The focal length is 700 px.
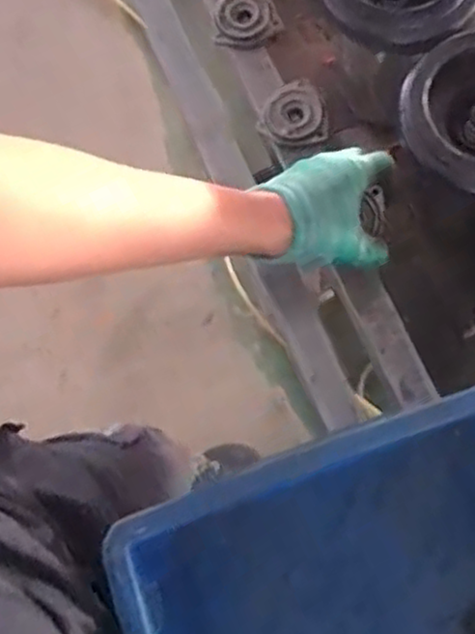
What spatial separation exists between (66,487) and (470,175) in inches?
16.04

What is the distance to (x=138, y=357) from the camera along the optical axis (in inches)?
56.99

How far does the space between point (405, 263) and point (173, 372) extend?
0.859 m

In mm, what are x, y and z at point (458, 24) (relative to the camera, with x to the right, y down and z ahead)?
(156, -208, 464)

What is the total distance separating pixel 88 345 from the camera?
1458 millimetres

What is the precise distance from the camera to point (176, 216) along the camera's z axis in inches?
17.94

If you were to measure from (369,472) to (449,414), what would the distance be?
0.137 meters

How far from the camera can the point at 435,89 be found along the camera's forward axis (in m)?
0.489

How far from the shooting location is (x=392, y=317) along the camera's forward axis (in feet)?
2.039

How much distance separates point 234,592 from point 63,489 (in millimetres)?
161

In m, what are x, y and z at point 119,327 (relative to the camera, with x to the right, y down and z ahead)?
(-0.228, 0.015, 1.476)

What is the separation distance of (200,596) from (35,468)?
0.168m

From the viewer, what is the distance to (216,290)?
1.485m

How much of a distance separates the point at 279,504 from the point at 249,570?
5.4 centimetres

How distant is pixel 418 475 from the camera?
1.842 ft

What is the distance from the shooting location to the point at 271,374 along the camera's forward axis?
1396mm

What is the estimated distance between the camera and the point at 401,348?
0.607 m

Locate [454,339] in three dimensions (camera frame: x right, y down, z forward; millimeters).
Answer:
(191, 19, 594)
